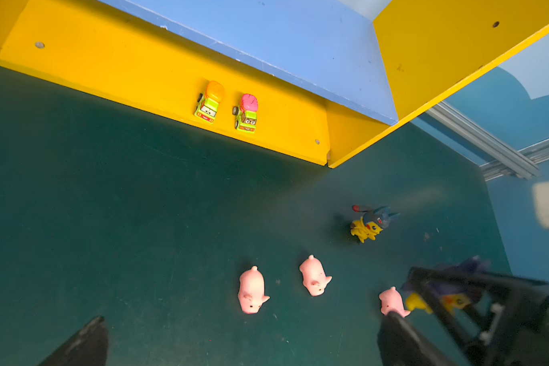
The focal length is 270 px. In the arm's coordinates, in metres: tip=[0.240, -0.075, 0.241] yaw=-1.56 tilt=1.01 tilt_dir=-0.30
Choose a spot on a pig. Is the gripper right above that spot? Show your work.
Pig: at (250, 291)
Spot straight below the gripper: (145, 316)
Offset right in the image: about 0.110 m
Offset up in the image: about 0.024 m
Image right, in the arm's axes = (cos(yaw), sin(yaw)) = (cos(-1.56), sin(-1.56)) = (0.011, -1.000)
Image up, in the arm's axes = (-sin(yaw), cos(yaw)) = (1.000, 0.011)
Move = offset right * image right + offset up * image up = 0.110 * (0.011, -1.000) + 0.024 * (1.000, 0.011) = (0.025, -0.110) m
New position = tip + move = (0.240, -0.075) + (0.025, -0.110) = (0.265, -0.185) m
Distance to move = sqrt(0.025^2 + (-0.110)^2) = 0.113 m
Lined up (within 0.02 m)? 0.113 >= 0.02, so no
